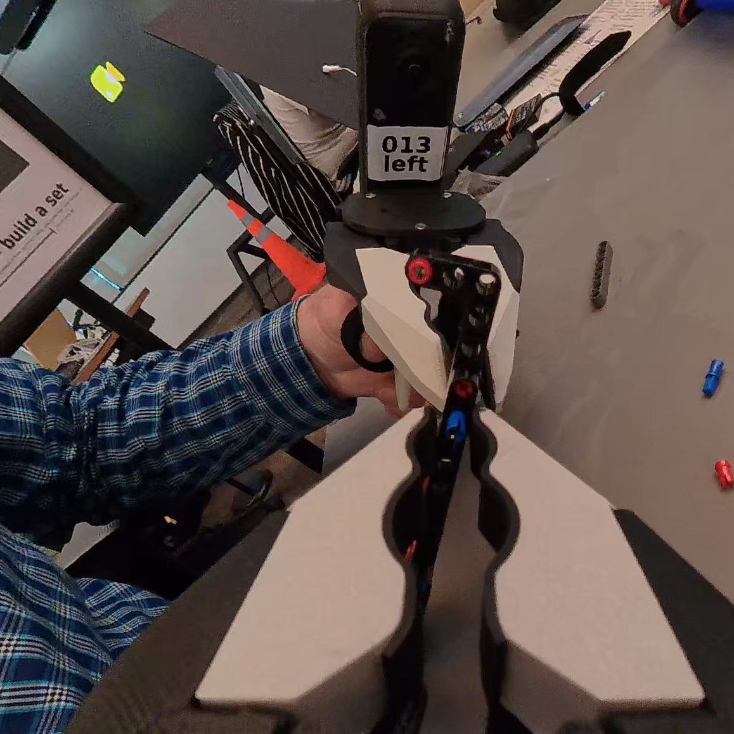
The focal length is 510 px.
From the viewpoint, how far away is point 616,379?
254mm

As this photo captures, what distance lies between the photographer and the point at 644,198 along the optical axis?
0.34 m

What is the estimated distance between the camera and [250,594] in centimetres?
7.6

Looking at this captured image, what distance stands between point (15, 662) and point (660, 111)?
533 millimetres

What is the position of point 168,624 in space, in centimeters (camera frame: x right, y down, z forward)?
(-2.8, 3.7, 7.3)

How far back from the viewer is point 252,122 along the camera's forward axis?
193.2 cm

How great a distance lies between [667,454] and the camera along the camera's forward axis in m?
0.20

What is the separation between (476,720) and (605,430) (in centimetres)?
14.6

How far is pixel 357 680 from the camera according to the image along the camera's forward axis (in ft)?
0.20

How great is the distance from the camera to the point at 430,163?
0.28m

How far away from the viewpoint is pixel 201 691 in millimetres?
62

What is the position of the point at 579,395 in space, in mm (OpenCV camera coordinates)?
(117, 16, 266)

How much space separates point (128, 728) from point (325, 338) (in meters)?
0.27

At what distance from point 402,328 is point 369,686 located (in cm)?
15.0

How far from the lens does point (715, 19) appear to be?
0.44 meters

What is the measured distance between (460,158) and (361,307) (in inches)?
20.52

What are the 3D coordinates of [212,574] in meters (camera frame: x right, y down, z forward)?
(-0.024, 0.033, 0.081)
